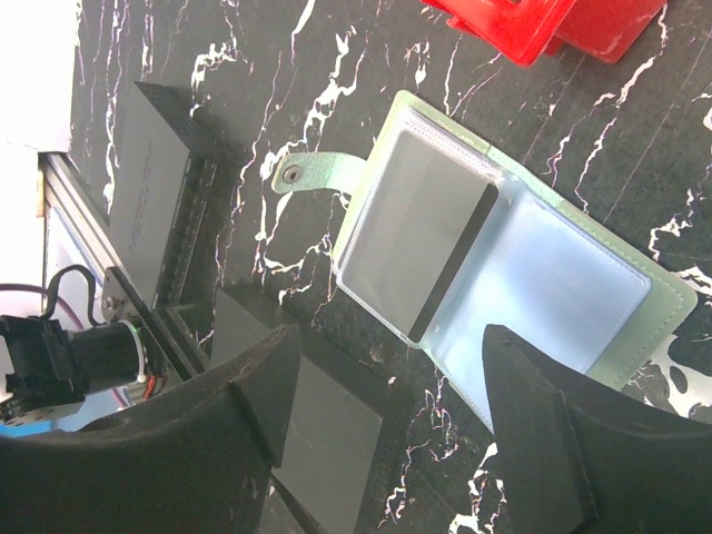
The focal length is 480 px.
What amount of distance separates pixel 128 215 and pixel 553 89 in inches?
14.46

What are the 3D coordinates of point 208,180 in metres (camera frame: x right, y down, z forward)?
(-0.108, -0.064, 0.367)

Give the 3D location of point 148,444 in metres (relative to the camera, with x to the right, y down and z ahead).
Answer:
(-0.027, 0.023, 0.065)

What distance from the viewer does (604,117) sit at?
0.562 feet

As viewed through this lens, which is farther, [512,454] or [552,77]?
[552,77]

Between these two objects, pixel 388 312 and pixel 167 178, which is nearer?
pixel 388 312

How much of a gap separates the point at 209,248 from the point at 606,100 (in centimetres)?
30.6

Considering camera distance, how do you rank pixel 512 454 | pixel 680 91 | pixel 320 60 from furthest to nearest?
pixel 320 60
pixel 680 91
pixel 512 454

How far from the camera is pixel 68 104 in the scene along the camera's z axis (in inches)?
22.48

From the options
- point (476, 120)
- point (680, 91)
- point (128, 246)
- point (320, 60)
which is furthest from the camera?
point (128, 246)

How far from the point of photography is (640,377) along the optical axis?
0.174 m

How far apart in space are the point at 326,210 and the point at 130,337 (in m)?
0.295

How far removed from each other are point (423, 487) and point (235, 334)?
155mm

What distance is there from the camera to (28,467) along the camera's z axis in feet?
0.151

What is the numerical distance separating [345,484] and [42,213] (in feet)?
2.056

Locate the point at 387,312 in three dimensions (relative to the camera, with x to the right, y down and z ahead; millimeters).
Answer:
(16, 22, 238)

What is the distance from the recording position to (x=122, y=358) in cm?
47.1

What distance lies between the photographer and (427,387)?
25.0cm

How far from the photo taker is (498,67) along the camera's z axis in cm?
19.9

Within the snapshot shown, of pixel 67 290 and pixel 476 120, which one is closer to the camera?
pixel 476 120

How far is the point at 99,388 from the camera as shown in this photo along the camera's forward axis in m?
0.462

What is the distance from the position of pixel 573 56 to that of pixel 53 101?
621 millimetres

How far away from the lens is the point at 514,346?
0.114m
